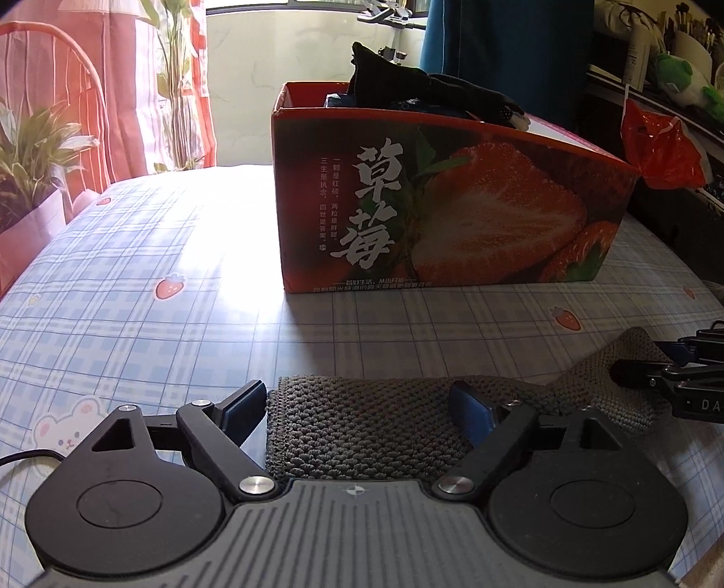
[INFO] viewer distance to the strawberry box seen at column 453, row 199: 20.7 cm
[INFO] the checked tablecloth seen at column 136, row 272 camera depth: 25.2 cm
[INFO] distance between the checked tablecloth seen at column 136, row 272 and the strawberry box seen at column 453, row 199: 26.3 cm
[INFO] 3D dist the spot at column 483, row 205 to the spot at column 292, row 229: 12.9 cm
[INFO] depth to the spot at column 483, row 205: 21.2 cm
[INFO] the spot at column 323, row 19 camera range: 142.2 cm
